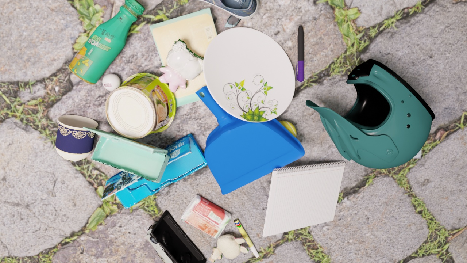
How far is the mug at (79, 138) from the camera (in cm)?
79.3
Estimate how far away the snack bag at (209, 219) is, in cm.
89.3
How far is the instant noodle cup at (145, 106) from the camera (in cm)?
75.6
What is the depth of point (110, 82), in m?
0.761
